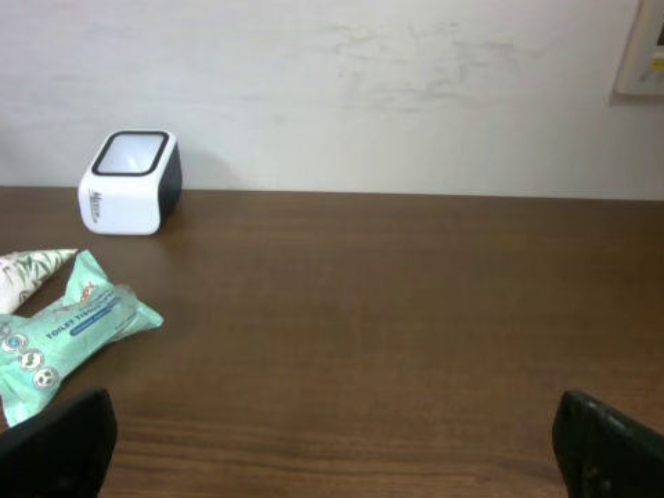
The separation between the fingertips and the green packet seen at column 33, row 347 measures 27.9cm.
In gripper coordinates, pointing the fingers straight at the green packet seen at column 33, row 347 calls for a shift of 19.6cm to the left and 11.0cm down.
